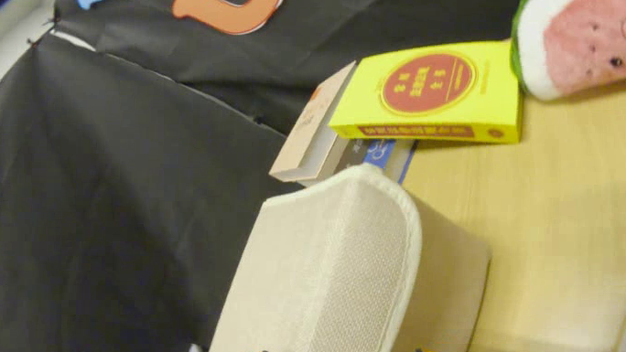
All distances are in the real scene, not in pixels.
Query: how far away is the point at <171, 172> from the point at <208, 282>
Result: 44.5 centimeters
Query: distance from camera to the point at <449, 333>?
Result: 17.3 centimeters
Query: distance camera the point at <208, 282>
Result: 90.3 centimeters
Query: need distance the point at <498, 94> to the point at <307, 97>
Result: 61.3 centimeters
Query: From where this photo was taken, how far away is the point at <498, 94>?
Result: 27.9 centimeters
